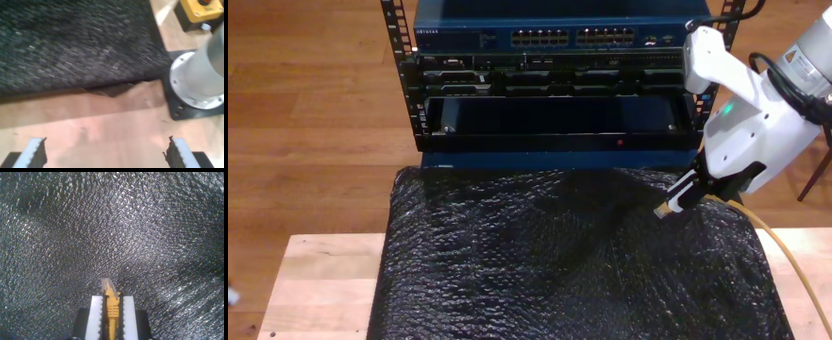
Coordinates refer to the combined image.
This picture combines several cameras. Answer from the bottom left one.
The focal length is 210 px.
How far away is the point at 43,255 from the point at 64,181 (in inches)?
5.45

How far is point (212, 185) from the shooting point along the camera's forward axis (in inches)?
13.81

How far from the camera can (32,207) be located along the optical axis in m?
0.392

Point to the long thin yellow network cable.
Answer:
(111, 310)

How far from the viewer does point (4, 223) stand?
40.0 cm

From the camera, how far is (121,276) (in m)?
0.346

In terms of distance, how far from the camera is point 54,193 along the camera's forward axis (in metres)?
0.387

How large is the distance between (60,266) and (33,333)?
11.7 centimetres

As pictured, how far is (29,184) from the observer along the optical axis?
1.310ft

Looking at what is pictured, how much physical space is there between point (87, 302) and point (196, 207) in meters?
0.235

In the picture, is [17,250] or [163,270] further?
[17,250]

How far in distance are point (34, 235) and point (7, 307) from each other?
132 mm

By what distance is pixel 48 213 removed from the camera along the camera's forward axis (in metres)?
0.385

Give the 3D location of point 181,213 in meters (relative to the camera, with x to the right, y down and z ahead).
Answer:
(0.110, -0.068, 0.351)

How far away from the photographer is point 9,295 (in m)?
0.376

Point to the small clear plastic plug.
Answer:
(107, 285)

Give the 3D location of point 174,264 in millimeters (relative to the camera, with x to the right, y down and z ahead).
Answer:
(95, 15, 337)

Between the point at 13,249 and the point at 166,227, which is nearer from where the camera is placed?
the point at 166,227

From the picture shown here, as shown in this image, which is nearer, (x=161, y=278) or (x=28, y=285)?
(x=161, y=278)
